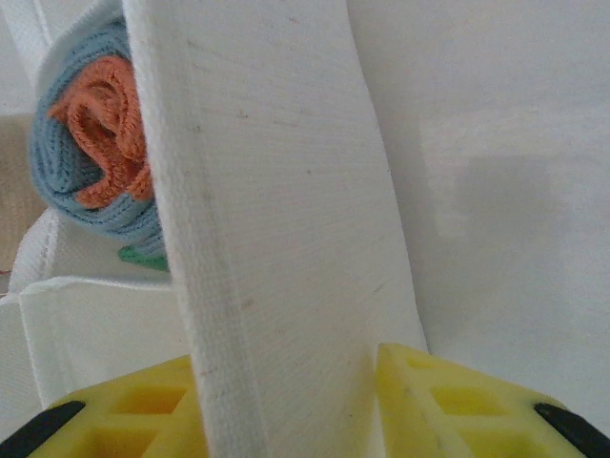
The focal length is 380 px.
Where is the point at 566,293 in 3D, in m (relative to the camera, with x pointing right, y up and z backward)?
(0.085, -0.021, -0.119)

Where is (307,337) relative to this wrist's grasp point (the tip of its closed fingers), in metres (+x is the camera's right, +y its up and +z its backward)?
(-0.001, 0.014, 0.025)

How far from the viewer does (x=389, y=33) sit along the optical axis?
135 mm

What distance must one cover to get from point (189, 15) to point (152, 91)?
0.59 inches

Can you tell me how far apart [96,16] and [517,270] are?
0.140 metres

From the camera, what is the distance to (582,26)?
0.111 metres

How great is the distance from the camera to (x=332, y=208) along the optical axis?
8.7cm

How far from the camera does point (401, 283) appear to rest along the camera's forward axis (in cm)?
12.5

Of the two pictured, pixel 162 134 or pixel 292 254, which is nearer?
pixel 162 134

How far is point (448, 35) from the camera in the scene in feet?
0.417

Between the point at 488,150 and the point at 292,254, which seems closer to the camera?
the point at 292,254

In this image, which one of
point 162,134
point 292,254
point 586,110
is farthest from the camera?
point 586,110

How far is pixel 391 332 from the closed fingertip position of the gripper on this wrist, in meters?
0.028

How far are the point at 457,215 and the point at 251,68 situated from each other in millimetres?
95

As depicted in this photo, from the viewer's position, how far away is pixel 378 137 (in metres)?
0.129

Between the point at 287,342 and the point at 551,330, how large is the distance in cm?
10.4

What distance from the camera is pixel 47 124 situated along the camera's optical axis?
3.25 inches

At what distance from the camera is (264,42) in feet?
0.231

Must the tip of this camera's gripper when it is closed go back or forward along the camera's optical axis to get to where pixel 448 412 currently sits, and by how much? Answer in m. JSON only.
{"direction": "back", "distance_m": 0.023}

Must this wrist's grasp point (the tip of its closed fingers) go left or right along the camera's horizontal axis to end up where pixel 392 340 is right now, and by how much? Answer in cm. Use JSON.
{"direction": "right", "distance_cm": 2.4}

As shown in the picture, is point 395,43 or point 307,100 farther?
point 395,43

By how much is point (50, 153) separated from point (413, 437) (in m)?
0.093

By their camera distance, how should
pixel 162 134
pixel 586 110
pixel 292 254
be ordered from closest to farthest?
pixel 162 134
pixel 292 254
pixel 586 110

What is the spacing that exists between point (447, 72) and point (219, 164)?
0.106m

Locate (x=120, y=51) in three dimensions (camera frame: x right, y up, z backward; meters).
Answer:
(-0.038, 0.037, -0.077)

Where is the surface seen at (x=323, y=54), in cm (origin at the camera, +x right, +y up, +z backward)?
(0.5, 4.4, -9.5)

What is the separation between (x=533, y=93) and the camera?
11.8cm
